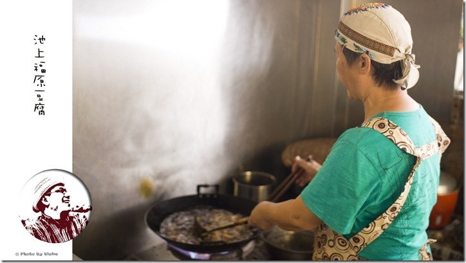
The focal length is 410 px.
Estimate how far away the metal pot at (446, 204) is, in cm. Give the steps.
Edge pixels: (449, 173), (436, 229)
Physical size ~ 32.2 cm
Size in the image = sqrt((449 - 436)**2 + (229 - 173)**2) = 57 px
Depth = focal length * physical size / size in the image = 410 * 32.2 / 57 = 231.6 cm
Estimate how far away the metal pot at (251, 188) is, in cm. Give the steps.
Edge pixels: (232, 180), (277, 180)
Physical size ~ 25.0 cm
Size in the image = 277 - 232 = 45 px
Depth = focal length * physical size / size in the image = 410 * 25.0 / 45 = 227.8 cm
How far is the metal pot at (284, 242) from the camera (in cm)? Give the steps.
Edge pixels: (261, 238), (314, 239)
Physical size ~ 25.5 cm
Size in the image = sqrt((314 - 261)**2 + (239 - 238)**2) = 53 px
Depth = focal length * physical size / size in the image = 410 * 25.5 / 53 = 197.3 cm
